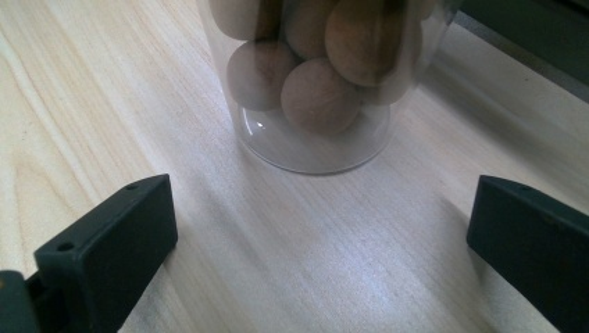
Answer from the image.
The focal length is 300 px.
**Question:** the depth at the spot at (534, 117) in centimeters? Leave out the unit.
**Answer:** 15.2

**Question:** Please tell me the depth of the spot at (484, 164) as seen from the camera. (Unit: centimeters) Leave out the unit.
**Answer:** 14.1

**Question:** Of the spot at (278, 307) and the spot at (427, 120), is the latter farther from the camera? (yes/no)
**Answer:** Yes.

